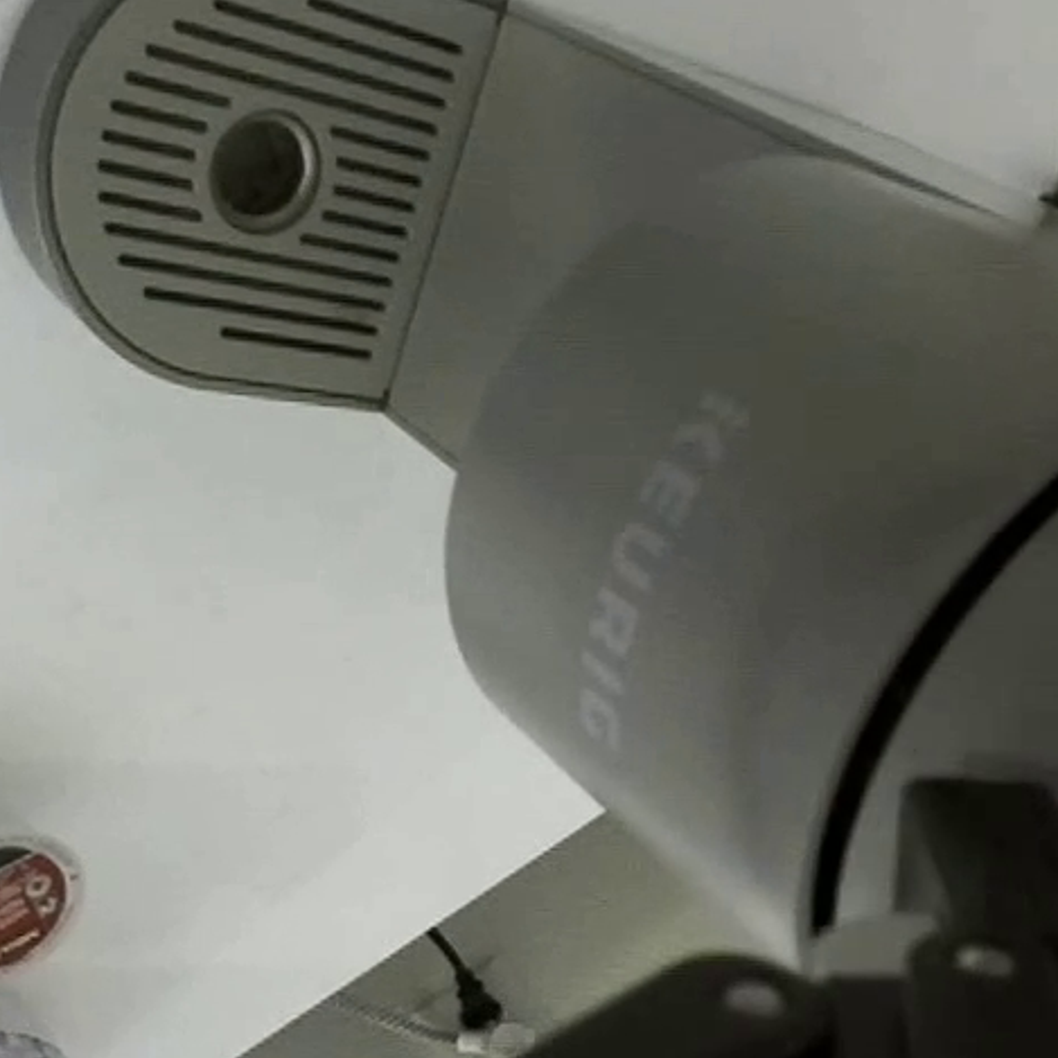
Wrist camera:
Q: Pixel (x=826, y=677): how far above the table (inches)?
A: 10.6
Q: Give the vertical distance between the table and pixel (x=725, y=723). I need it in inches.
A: 10.1
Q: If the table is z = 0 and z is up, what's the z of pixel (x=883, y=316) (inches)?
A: 9.3
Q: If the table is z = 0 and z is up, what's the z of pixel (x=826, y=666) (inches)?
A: 10.6
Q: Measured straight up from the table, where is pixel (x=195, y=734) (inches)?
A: 0.0
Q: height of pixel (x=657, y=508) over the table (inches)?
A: 9.0
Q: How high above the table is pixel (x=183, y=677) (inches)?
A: 0.0
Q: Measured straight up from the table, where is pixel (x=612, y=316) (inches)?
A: 7.8
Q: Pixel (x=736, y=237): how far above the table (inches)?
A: 8.0
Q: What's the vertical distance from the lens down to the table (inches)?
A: 15.2
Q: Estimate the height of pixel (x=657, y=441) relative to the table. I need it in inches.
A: 8.8
